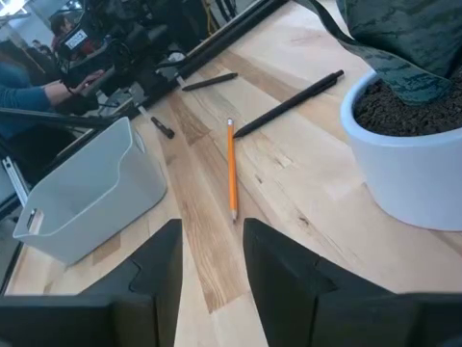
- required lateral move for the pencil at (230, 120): Right
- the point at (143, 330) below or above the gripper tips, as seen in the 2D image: Below
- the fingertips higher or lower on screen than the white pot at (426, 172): Lower
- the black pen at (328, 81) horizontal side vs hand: Right
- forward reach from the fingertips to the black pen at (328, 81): 282 mm
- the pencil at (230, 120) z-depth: 437 mm
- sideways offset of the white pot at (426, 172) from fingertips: 118 mm to the right
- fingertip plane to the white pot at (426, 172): 59 mm
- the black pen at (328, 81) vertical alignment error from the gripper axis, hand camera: 30 mm up
